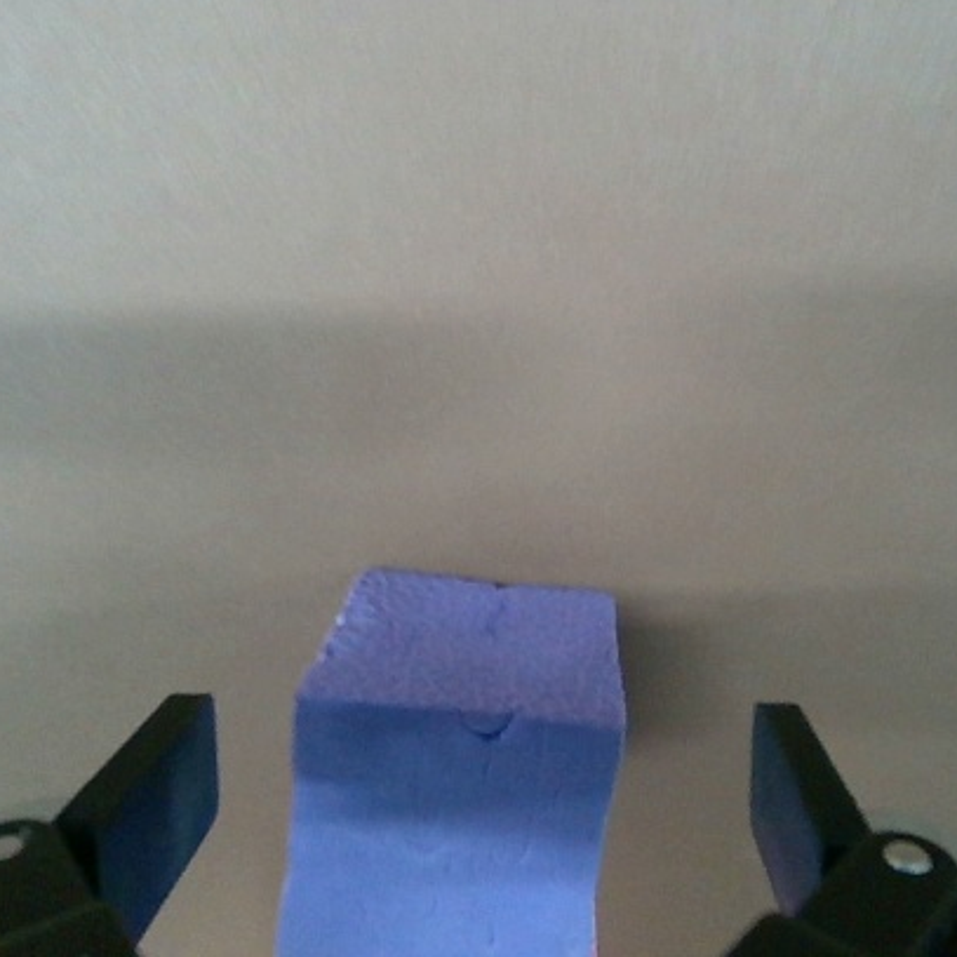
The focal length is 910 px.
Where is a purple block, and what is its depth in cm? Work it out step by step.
Location: (459, 704)
Endpoints: (294, 760), (613, 784)
Size in the image = sqrt((613 - 294)^2 + (784 - 760)^2) = 320 px
True size: about 5.4 cm
Distance = focal length * true size / size in the image = 910 * 5.4 / 320 = 15.4 cm
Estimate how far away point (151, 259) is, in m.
0.193
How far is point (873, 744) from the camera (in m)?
0.214
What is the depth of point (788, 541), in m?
0.203
